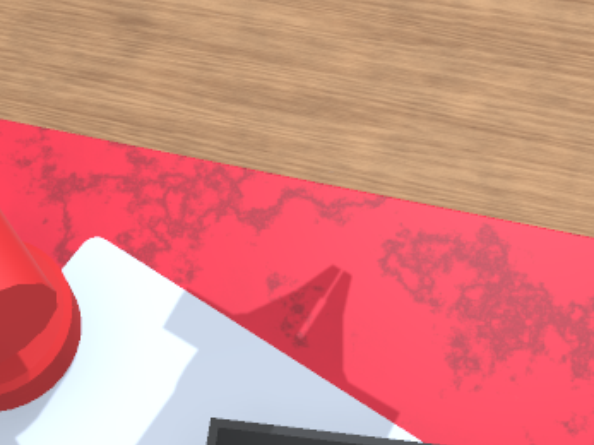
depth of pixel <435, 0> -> 1.70m
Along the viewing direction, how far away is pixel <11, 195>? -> 0.71m
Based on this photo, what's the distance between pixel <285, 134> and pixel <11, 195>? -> 0.91m
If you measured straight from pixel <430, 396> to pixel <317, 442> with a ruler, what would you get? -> 0.11m
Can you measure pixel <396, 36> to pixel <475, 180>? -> 0.26m
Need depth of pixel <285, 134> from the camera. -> 1.61m
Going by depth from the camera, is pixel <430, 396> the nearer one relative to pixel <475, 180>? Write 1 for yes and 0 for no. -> 1
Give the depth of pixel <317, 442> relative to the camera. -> 0.57m
